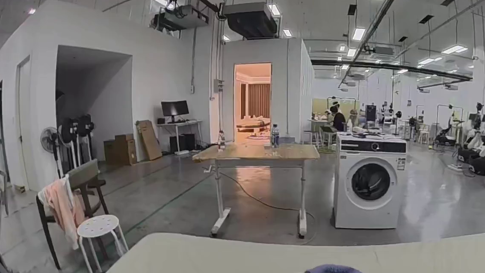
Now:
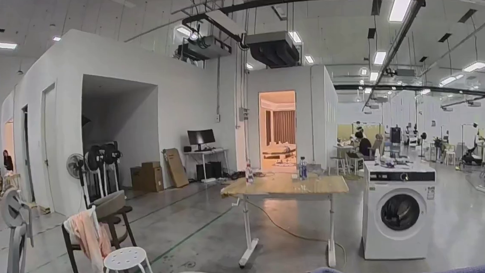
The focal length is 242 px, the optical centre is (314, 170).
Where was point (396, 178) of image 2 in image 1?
[367, 148]
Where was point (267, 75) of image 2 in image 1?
[244, 46]
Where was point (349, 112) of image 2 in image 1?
[325, 88]
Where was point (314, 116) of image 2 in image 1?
[289, 90]
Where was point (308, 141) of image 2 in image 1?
[282, 115]
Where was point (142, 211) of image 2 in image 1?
[115, 184]
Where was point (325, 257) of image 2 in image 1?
[296, 226]
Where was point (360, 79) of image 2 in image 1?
[338, 56]
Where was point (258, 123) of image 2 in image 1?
[232, 96]
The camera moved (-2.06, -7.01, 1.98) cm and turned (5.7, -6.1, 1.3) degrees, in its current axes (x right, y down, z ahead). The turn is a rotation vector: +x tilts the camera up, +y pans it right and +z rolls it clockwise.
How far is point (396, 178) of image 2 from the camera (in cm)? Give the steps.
Match in image 1: (367, 148)
Lens distortion: small
Corrected for the turn = (367, 148) rotated by (-5.7, 6.1, -1.3) degrees = (394, 170)
Shift in y = 170 − 178 = -8 px, too small to triangulate
Estimated depth ≈ 194.4 cm
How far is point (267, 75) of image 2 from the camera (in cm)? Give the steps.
Match in image 1: (244, 46)
Lens distortion: too large to triangulate
Estimated depth ≈ 678.1 cm
